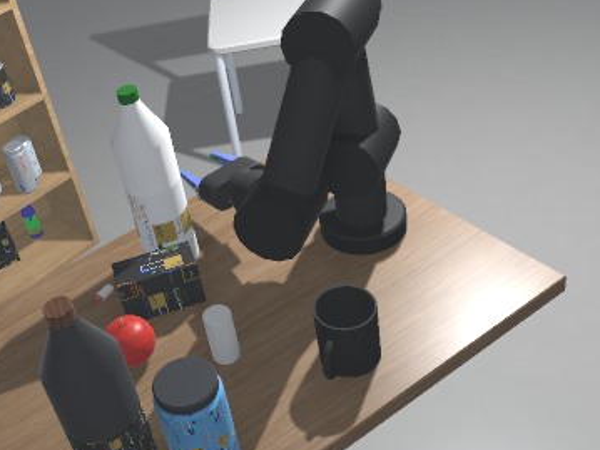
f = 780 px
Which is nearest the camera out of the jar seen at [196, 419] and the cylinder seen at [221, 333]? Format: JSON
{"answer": "jar"}
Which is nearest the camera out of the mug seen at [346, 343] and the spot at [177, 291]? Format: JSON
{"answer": "mug seen at [346, 343]"}
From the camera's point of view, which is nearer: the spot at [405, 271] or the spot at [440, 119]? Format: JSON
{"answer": "spot at [405, 271]"}
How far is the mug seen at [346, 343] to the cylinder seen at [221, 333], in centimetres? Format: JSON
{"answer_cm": 16.6}
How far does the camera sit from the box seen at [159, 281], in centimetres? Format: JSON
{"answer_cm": 112.8}
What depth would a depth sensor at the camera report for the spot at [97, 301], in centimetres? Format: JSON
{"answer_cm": 119.9}
